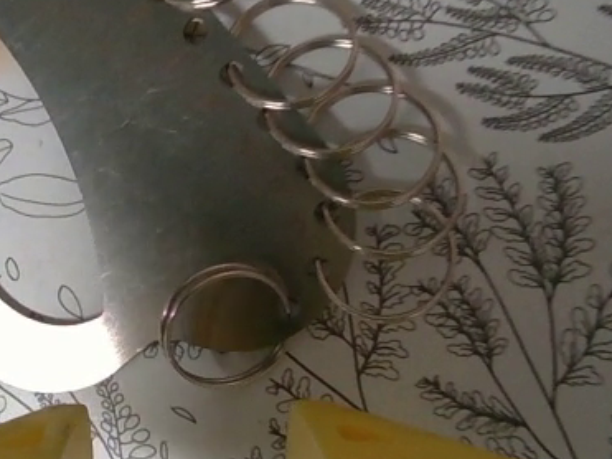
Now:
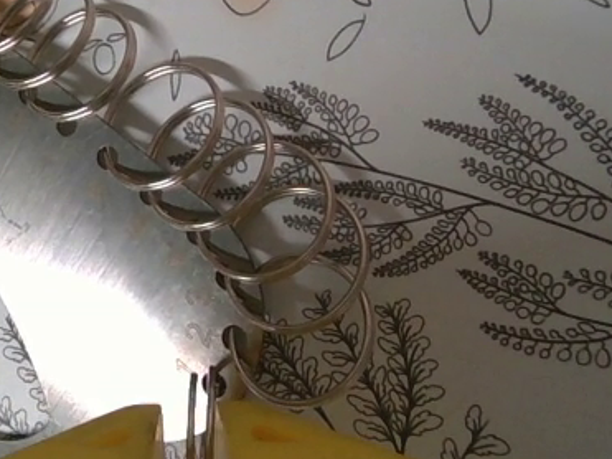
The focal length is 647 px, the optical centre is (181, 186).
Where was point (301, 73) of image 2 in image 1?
out of view
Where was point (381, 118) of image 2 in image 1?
out of view
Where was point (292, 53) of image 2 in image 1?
out of view
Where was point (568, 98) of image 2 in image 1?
out of view
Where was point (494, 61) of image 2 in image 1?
out of view
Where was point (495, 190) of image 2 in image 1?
out of view
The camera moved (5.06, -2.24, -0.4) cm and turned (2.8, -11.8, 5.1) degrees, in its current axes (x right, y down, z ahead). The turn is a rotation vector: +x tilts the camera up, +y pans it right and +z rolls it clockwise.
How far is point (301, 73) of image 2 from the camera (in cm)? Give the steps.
In image 1: out of view, so can't triangulate
Depth by eye ≈ 10.2 cm
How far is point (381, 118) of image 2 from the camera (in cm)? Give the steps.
In image 1: out of view, so can't triangulate
Depth by eye ≈ 9.7 cm
